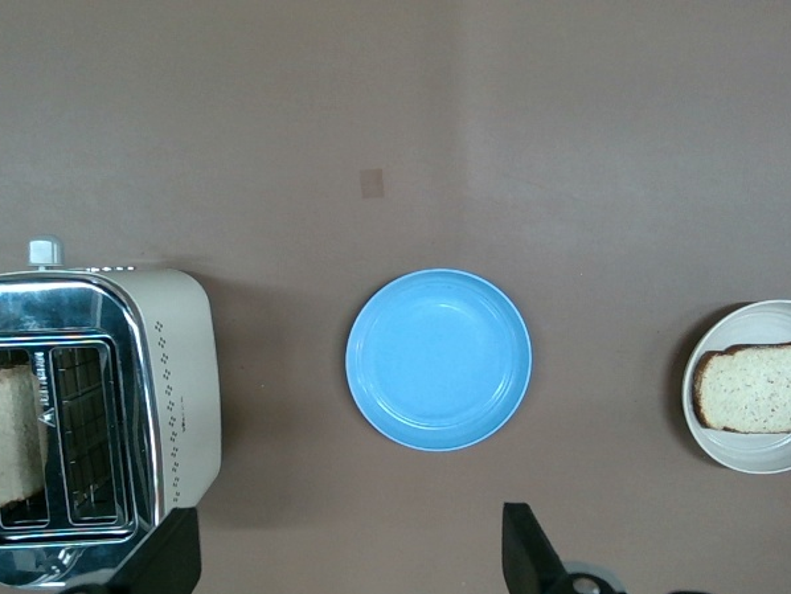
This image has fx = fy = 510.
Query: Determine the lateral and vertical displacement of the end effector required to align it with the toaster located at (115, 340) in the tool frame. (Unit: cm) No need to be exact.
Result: Left by 19 cm, up by 3 cm.
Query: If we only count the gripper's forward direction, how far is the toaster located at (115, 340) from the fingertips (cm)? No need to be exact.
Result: Roughly 21 cm.
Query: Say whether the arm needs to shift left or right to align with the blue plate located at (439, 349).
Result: Right.
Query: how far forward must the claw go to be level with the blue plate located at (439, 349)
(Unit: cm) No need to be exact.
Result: Roughly 40 cm.
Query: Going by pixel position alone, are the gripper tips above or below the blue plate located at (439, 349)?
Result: Below.
